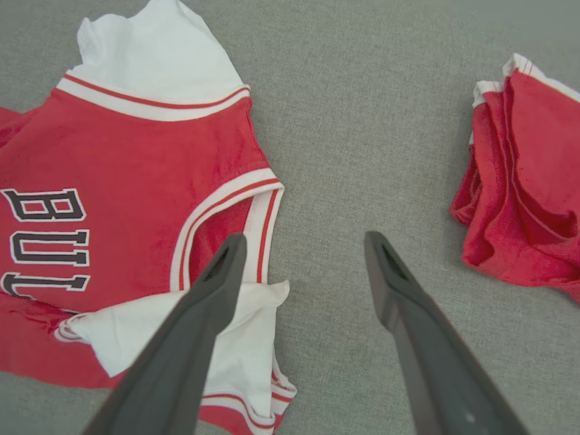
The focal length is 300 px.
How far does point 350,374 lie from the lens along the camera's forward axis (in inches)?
8.21

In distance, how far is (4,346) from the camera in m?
0.20

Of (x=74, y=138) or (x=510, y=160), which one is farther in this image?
(x=74, y=138)

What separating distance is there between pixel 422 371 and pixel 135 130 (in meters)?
0.24

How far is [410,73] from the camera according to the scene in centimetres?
26.0

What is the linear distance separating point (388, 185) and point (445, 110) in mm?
88

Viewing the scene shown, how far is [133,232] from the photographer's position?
8.55 inches

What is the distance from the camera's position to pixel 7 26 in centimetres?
26.8

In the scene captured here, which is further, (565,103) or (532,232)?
(565,103)

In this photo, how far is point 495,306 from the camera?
218 millimetres

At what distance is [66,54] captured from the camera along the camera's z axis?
0.26 m

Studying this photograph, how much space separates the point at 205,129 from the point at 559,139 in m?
0.26

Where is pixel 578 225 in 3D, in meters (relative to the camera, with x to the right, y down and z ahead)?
(0.163, 0.004, 0.162)

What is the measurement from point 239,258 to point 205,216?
12.3 centimetres

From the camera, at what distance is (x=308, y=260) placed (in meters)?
0.22

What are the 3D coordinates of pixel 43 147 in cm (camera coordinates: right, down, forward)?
(-18.7, -5.3, 22.2)

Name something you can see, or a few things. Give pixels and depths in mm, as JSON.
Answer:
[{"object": "crumpled white sleeve", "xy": [132, 326], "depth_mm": 181}]
